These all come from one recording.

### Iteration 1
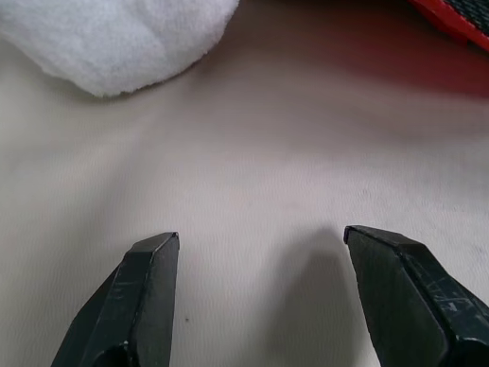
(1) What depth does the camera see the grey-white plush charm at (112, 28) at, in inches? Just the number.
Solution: 4.5
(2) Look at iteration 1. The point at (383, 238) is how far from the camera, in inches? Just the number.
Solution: 3.4
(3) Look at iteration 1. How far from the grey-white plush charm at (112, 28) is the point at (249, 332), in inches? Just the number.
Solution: 3.9

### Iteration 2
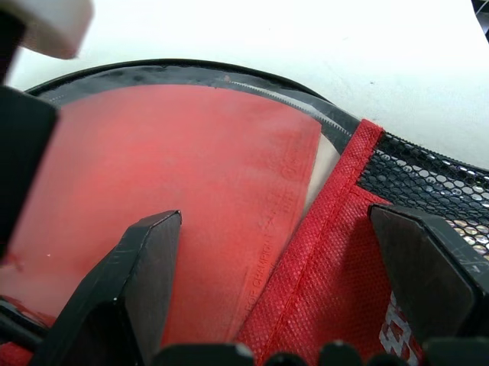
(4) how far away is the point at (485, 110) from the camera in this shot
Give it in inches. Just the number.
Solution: 6.2
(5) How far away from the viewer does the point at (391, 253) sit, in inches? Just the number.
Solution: 3.4
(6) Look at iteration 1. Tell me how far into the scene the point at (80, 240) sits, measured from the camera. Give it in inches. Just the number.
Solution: 4.5
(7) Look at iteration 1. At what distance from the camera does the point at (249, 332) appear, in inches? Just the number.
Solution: 3.9
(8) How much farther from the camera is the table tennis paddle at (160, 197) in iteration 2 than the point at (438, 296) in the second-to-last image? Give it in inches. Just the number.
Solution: 1.8
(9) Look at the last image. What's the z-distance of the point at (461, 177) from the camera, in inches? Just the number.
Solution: 4.5
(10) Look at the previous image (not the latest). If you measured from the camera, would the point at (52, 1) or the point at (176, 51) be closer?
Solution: point at (52, 1)
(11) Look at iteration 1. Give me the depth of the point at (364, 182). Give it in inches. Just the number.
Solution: 5.0
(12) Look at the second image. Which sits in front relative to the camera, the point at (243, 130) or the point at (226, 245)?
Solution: point at (226, 245)
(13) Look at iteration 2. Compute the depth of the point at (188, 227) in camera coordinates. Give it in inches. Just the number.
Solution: 4.2
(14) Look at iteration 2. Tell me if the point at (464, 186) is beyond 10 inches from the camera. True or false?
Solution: False.
